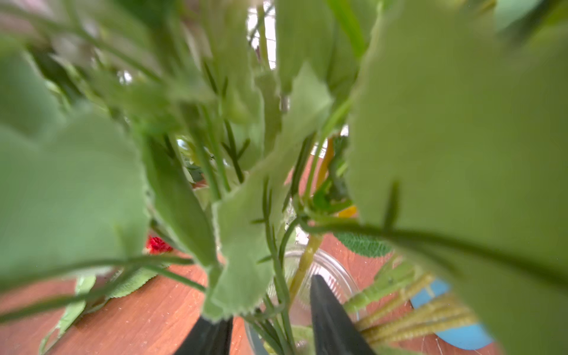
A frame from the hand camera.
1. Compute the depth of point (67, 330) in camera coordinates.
24.8 centimetres
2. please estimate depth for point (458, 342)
25.2 centimetres
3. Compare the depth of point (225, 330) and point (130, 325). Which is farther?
point (130, 325)
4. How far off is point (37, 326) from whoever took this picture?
25.0 centimetres
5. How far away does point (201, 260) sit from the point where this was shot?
7.9 centimetres
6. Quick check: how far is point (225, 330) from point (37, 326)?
35.0 centimetres
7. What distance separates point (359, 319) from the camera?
24.8 centimetres
